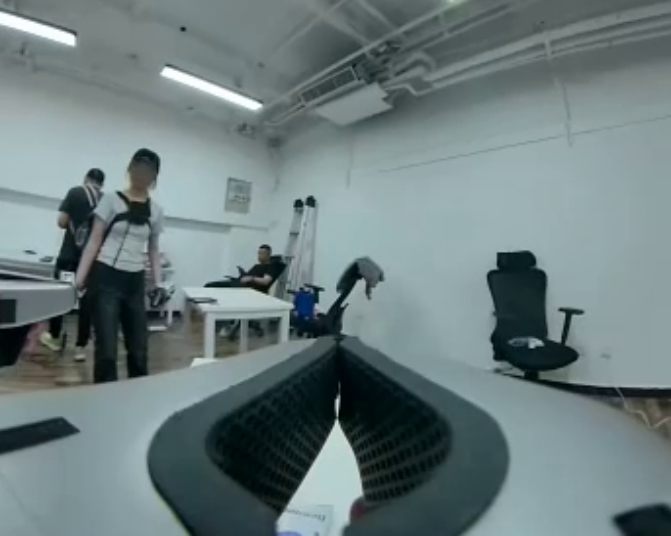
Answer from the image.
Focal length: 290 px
Point [566, 308] appears at a camera distance of 192 centimetres.
Point [135, 71] has a depth from the camera of 284 centimetres.
The distance between the camera and point [403, 294] comes out to 321 centimetres.
From the lens, point [495, 288] is about 225 centimetres away.
Point [159, 28] is at a depth of 222 centimetres.
From where the picture was taken, point [366, 94] is about 275 centimetres away.
